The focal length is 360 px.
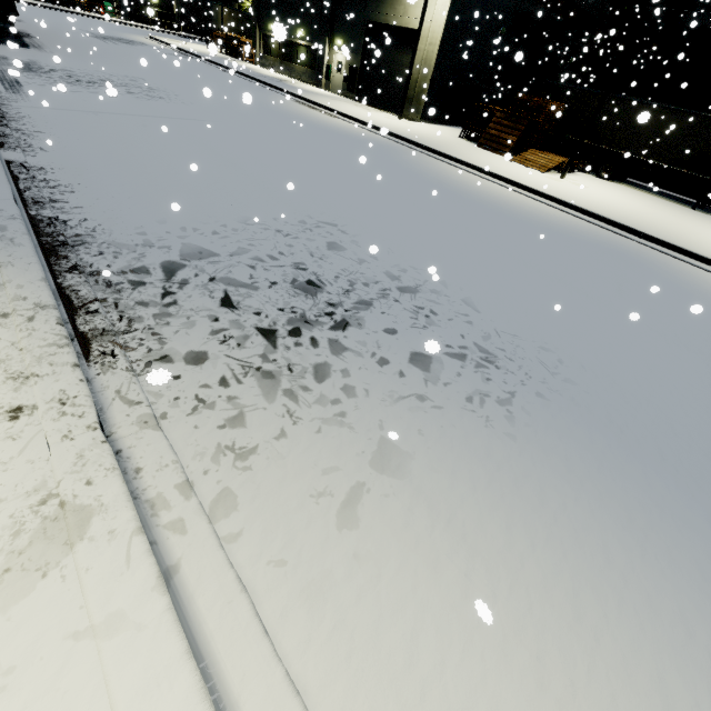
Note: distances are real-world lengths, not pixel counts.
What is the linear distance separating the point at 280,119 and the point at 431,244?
12.8 meters

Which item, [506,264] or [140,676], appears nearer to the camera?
[140,676]

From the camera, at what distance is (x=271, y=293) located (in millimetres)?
5293

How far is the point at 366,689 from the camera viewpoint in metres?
2.19

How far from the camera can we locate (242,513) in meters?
2.83

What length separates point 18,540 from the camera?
2.20 m

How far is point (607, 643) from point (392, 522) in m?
1.74

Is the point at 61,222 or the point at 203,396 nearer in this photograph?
the point at 203,396

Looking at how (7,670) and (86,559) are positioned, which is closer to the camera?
(7,670)

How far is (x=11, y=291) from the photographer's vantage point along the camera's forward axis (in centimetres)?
385

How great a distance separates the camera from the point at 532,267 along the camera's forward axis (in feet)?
26.8

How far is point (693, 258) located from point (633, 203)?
5955 mm

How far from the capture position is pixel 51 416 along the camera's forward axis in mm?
2838

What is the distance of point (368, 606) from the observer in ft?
8.30

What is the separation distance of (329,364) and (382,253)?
364cm

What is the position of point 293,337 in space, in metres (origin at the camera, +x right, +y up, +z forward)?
(-0.80, 0.24, 4.63)

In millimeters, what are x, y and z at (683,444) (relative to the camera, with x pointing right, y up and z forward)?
(4130, -1125, 4473)

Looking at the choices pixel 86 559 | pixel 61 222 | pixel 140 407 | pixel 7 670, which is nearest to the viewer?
pixel 7 670

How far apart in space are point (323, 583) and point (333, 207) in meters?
8.10

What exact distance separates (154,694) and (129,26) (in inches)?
2726

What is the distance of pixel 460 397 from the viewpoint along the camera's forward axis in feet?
14.3

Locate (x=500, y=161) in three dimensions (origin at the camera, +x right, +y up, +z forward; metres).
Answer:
(7.09, 9.48, 17.39)

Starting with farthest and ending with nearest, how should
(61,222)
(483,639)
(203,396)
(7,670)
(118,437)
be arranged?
(61,222) → (203,396) → (118,437) → (483,639) → (7,670)
